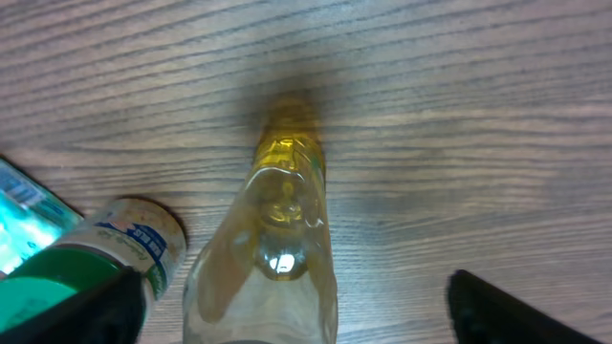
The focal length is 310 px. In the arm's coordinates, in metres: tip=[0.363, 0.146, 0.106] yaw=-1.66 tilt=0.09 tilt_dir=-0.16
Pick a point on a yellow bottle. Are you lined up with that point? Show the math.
Yellow bottle: pixel (264, 229)
Where the gripper would land: (303, 166)
Gap right in the picture ≈ -0.012 m
Gap up in the picture ≈ 0.015 m (as if seen from straight overhead; perspective puts the point's pixel below the landing spot)
Picture right, in the arm's axes = (cos(yaw), sin(yaw)) = (cos(-1.66), sin(-1.66)) = (-0.089, -0.996)
Picture up, in the arm's axes = (-sin(yaw), cos(yaw)) = (0.996, -0.089)
Move = gap right × picture right + gap up × picture up = -0.012 × (-0.089, -0.996) + 0.015 × (0.996, -0.089) = (0.016, 0.011) m
Goal = tip + move = (0.363, 0.146) + (0.016, 0.011) = (0.379, 0.157) m
Length of the move = √(0.016² + 0.011²) = 0.019 m
Lined up (within 0.02 m)? 0.019 < 0.02, so yes
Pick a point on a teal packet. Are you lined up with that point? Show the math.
Teal packet: pixel (39, 219)
Where the gripper would land: (303, 166)
Gap right in the picture ≈ -0.166 m
Gap up in the picture ≈ -0.029 m
Picture right, in the arm's axes = (cos(yaw), sin(yaw)) = (cos(-1.66), sin(-1.66)) = (-0.089, -0.996)
Picture up, in the arm's axes = (-sin(yaw), cos(yaw)) = (0.996, -0.089)
Move = gap right × picture right + gap up × picture up = -0.166 × (-0.089, -0.996) + (-0.029) × (0.996, -0.089) = (-0.014, 0.168) m
Goal = tip + move = (0.363, 0.146) + (-0.014, 0.168) = (0.349, 0.314) m
Length of the move = √((-0.014)² + 0.168²) = 0.169 m
Lined up (within 0.02 m)? 0.169 ≥ 0.02, so no
